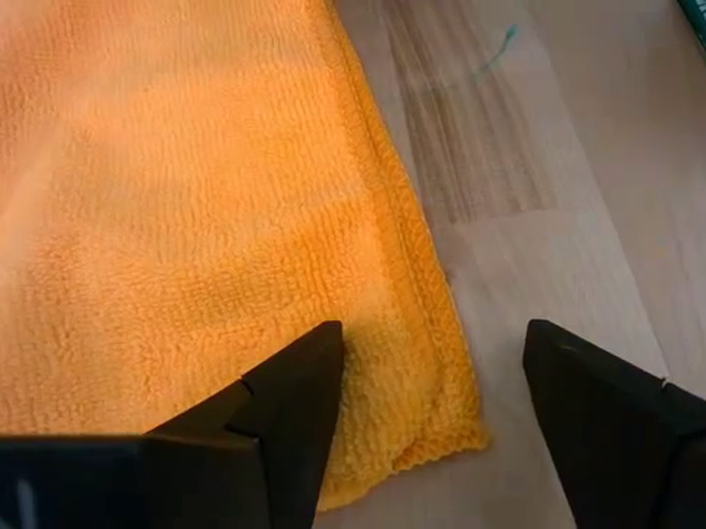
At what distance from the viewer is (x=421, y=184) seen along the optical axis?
0.388ft

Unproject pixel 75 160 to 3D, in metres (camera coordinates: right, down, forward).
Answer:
(-0.076, -0.028, 0.136)

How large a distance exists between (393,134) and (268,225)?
0.135ft

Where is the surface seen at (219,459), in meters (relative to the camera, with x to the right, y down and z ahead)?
(-0.013, 0.019, 0.047)

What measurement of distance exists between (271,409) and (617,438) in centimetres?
5.0

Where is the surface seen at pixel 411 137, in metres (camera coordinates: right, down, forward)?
(0.016, -0.033, 0.125)

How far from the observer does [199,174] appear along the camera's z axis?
128 millimetres

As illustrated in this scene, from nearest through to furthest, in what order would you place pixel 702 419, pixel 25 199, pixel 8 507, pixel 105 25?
pixel 8 507 → pixel 702 419 → pixel 25 199 → pixel 105 25

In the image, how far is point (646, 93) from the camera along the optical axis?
0.388 feet

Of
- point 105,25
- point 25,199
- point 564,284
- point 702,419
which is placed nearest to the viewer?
point 702,419

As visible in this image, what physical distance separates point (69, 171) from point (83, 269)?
32mm

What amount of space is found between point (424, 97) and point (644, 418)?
0.321ft

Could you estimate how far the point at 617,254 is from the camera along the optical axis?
10.3 centimetres

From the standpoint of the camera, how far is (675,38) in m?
0.124

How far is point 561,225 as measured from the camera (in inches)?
4.24

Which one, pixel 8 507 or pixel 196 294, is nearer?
pixel 8 507

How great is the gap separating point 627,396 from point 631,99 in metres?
0.087

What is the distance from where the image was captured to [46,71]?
0.152m

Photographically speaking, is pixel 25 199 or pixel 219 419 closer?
pixel 219 419

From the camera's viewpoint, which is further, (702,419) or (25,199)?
(25,199)

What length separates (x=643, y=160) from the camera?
0.364 feet

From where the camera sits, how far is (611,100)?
0.119 metres
